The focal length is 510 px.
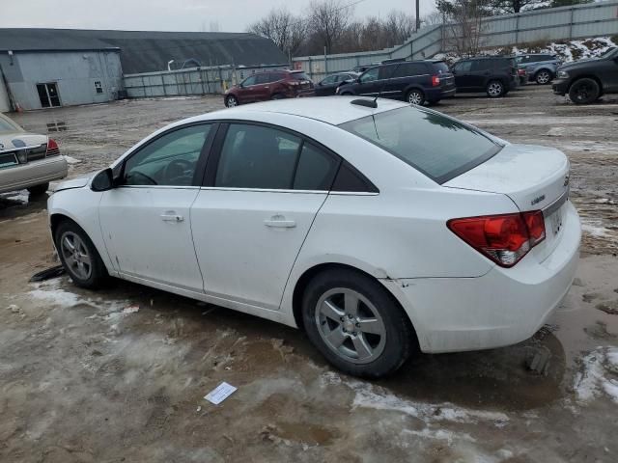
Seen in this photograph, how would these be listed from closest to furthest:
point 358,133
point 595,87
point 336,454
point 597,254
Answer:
point 336,454 → point 358,133 → point 597,254 → point 595,87

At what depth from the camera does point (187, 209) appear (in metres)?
3.47

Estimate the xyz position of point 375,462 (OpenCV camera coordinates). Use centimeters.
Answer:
(31, 110, 242)

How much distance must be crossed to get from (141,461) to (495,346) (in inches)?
74.5

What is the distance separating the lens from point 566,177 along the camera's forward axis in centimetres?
302

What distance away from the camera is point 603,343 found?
127 inches

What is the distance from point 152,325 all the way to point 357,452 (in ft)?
6.85

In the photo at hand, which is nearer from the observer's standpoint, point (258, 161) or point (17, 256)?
point (258, 161)

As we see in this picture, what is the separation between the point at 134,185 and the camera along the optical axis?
3.92 meters

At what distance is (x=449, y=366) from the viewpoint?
10.3ft

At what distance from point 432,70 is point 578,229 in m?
16.6

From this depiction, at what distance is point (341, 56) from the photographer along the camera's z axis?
36.2 meters

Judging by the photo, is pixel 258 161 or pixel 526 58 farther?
pixel 526 58

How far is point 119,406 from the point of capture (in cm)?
302

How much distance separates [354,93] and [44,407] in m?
18.2

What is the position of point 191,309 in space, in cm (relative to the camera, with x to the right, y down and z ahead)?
(-96, 64, 417)

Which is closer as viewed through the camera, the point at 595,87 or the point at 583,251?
the point at 583,251

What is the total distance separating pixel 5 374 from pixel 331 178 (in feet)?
8.44

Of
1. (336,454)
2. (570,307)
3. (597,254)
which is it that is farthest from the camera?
(597,254)

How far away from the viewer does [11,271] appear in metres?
5.38

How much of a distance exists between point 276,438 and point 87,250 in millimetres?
2644

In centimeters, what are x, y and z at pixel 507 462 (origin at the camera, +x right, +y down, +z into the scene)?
(91, 106, 234)

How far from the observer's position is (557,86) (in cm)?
1541
